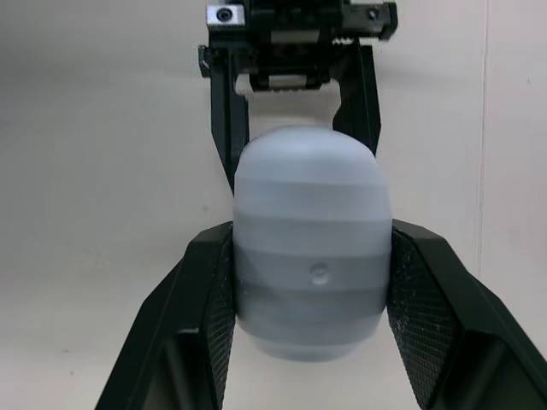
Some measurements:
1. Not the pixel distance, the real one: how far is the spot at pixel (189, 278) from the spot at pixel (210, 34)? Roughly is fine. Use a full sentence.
In the real scene, the spot at pixel (189, 278) and the spot at pixel (210, 34) are separated by 11 centimeters, point to point.
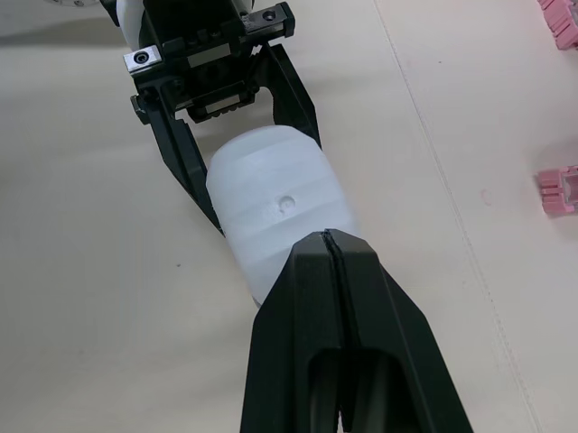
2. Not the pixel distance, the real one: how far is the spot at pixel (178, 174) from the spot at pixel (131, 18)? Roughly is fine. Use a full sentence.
In the real scene, the spot at pixel (178, 174) and the spot at pixel (131, 18) are separated by 7 centimeters, point to point.
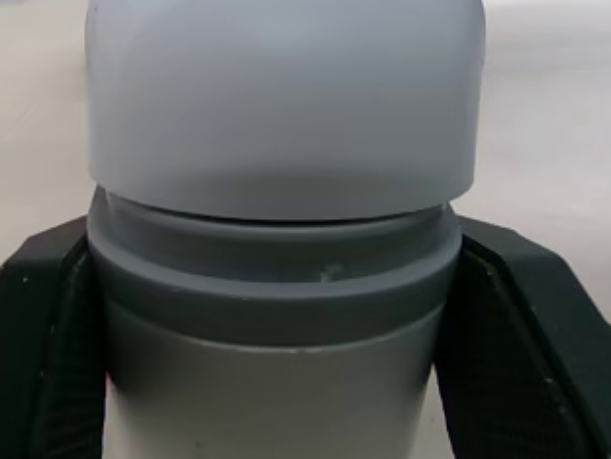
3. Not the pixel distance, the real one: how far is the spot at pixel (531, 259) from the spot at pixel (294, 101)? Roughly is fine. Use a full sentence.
In the real scene, the spot at pixel (531, 259) and the spot at pixel (294, 101) are separated by 3 centimeters, point to point.
